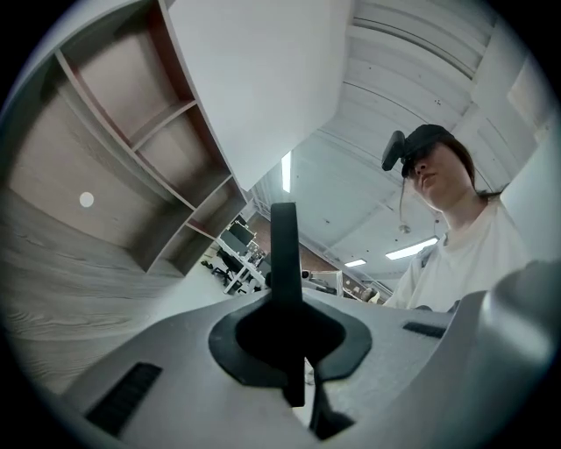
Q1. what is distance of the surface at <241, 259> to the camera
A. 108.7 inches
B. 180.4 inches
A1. A

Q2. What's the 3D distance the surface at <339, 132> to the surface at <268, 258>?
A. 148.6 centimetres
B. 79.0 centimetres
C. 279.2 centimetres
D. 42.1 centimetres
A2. C

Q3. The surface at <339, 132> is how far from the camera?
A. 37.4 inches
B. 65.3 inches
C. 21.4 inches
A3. B

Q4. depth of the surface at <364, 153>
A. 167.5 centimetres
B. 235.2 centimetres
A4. A

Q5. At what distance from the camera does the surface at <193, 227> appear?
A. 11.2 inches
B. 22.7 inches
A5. B

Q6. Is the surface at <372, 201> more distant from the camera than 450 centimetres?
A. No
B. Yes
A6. A

